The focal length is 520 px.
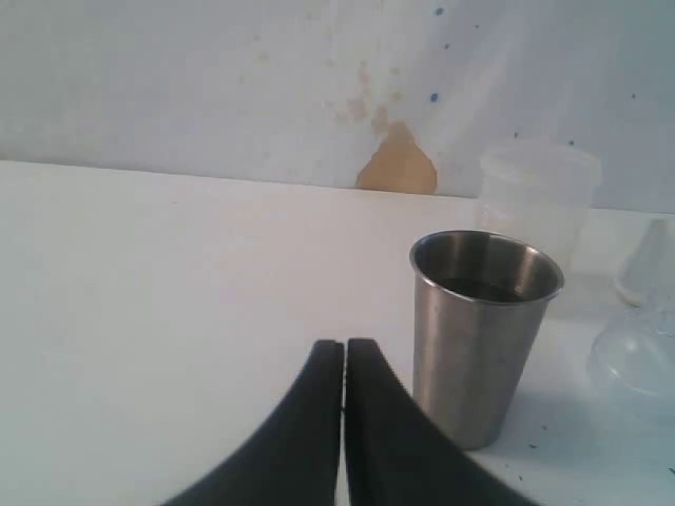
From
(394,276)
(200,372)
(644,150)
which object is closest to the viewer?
(200,372)

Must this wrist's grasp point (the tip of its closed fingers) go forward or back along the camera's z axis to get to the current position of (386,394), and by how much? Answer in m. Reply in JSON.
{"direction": "back", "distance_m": 0.030}

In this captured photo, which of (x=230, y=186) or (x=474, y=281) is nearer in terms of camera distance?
(x=474, y=281)

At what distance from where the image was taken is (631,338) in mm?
392

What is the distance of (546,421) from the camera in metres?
0.373

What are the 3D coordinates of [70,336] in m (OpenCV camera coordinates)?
(-0.212, 0.086, 0.420)

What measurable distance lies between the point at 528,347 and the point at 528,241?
0.538 feet

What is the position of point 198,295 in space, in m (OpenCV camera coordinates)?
(-0.126, 0.061, 0.480)

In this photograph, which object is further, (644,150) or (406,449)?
(644,150)

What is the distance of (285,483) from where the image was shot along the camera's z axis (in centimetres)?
6.3

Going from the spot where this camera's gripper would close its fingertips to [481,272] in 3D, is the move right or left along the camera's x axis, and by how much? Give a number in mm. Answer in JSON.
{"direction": "right", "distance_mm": 96}

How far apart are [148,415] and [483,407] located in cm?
22.1

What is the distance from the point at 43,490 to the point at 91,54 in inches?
20.46

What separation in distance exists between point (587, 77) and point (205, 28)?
460mm

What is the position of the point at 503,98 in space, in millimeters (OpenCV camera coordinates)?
(206, -161, 641)

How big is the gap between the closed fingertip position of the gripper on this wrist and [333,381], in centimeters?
2.6

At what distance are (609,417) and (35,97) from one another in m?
0.727

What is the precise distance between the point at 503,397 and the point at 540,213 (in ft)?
0.591

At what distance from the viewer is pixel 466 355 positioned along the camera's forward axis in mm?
305

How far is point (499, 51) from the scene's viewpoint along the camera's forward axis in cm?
61.5

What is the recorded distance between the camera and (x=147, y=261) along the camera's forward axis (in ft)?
1.728

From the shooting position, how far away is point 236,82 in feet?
2.139

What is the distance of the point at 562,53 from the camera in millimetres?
613

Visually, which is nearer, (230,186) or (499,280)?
(499,280)

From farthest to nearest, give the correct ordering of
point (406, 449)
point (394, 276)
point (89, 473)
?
point (394, 276)
point (89, 473)
point (406, 449)

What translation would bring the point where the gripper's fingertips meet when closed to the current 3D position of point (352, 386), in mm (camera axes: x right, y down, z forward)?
(2, -3, -24)

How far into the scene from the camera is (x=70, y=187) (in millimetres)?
681
